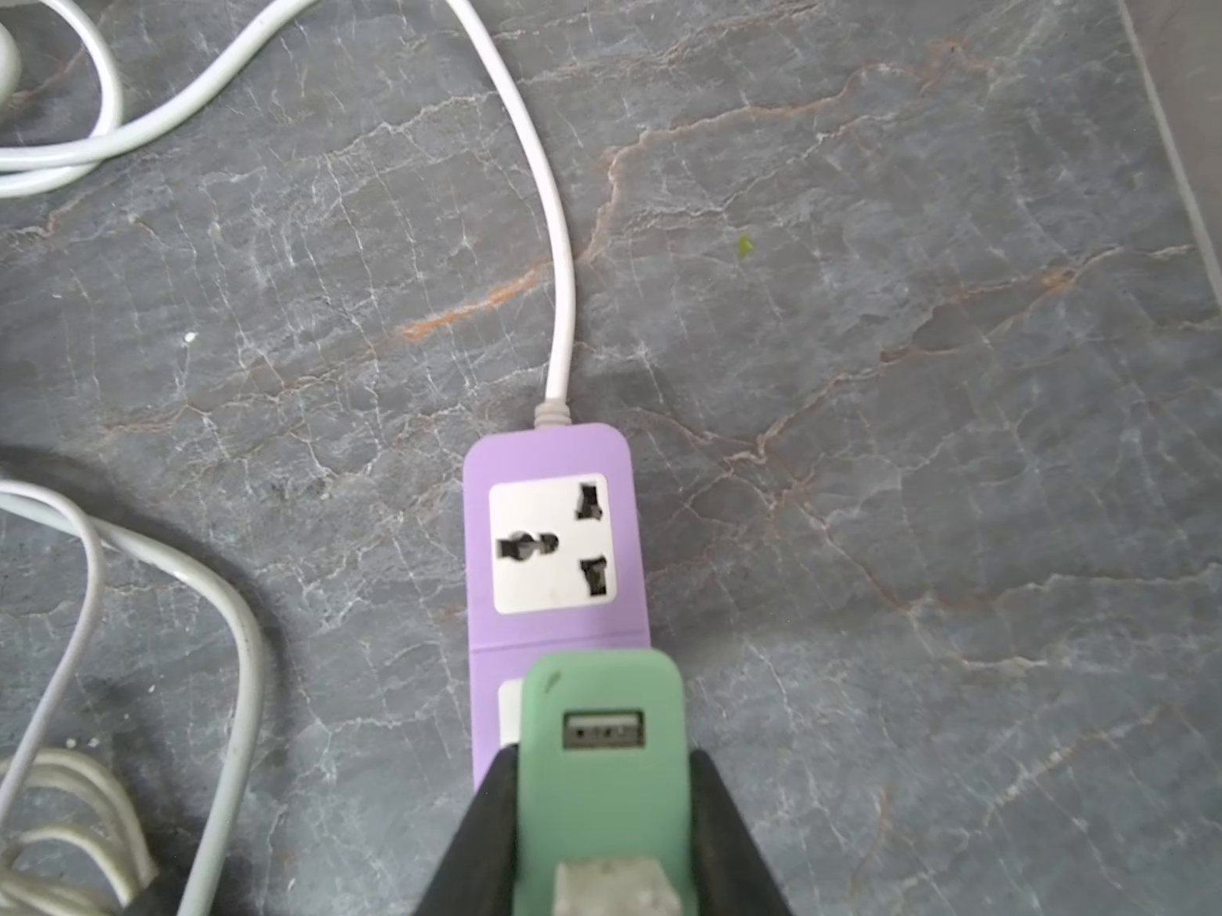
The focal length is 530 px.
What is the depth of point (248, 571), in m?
0.179
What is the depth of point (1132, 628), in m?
0.166
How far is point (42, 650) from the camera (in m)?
0.176
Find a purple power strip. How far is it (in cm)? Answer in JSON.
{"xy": [511, 640], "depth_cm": 14.2}
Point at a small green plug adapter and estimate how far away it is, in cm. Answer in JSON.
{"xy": [606, 795], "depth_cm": 7.6}
